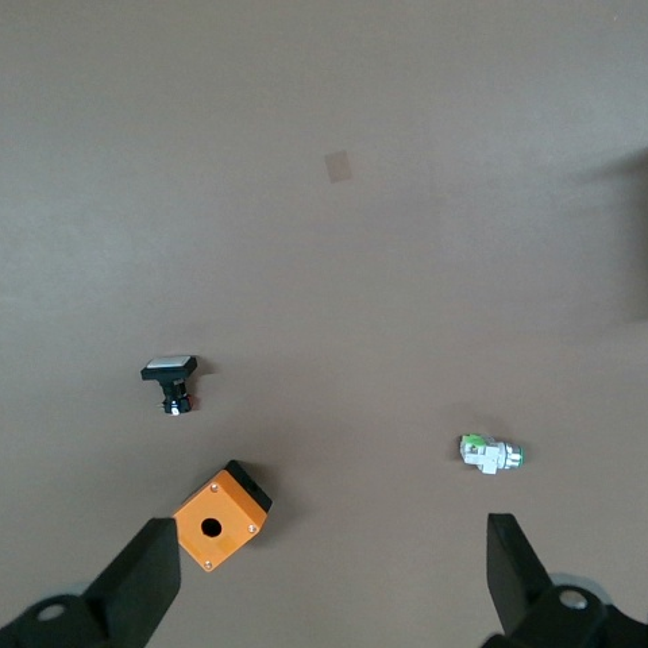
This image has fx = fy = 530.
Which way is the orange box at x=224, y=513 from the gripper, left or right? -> left
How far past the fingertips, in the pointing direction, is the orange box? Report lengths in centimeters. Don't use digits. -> thirty-six centimetres
